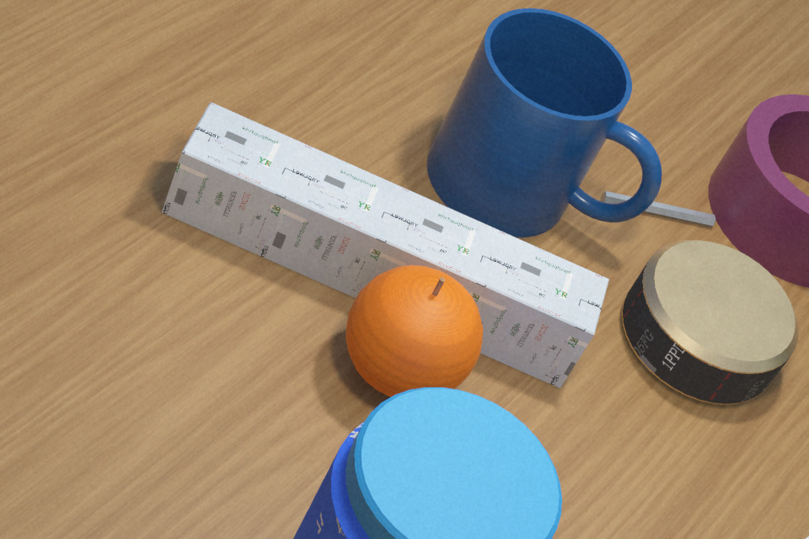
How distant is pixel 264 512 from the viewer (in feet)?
2.544

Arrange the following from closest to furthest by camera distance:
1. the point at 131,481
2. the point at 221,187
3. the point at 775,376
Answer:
1. the point at 131,481
2. the point at 221,187
3. the point at 775,376

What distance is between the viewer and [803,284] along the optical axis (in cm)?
98.2

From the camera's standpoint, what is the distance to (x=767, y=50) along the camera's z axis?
111.6 centimetres

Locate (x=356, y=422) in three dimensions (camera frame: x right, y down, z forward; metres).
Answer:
(-0.022, 0.070, 0.823)

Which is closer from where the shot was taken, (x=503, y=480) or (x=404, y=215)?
(x=503, y=480)

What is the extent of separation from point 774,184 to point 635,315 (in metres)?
0.117

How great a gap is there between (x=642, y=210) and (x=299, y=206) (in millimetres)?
186

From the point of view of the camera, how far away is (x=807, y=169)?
1039mm

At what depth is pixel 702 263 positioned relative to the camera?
3.004ft

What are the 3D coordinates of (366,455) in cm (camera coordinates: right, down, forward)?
(-1.4, 6.7, 65.4)

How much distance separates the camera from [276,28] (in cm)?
98.2

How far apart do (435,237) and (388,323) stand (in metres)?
0.068

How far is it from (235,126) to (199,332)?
10.2cm

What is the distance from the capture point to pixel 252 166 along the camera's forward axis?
2.771 ft

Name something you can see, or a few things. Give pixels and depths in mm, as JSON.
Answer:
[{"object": "can", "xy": [709, 322], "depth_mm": 889}, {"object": "mug", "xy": [531, 144], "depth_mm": 885}]

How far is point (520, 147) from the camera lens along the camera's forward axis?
34.97 inches

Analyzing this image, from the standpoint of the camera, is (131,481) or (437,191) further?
(437,191)
